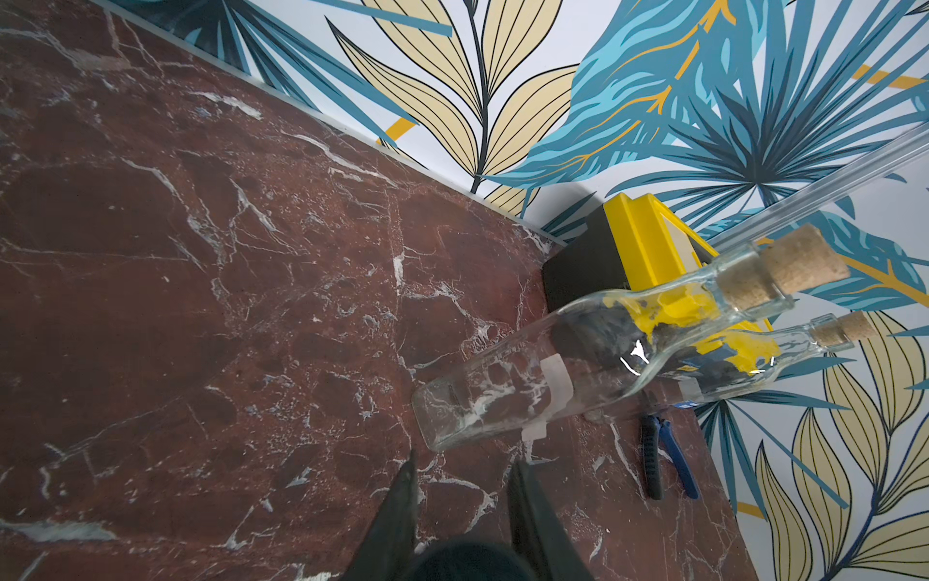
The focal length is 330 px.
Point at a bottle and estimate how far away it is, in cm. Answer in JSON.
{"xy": [578, 359], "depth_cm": 17.5}
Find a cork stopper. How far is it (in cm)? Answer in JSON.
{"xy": [798, 263], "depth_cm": 12.3}
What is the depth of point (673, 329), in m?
0.155
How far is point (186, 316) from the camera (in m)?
0.225
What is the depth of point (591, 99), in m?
0.436
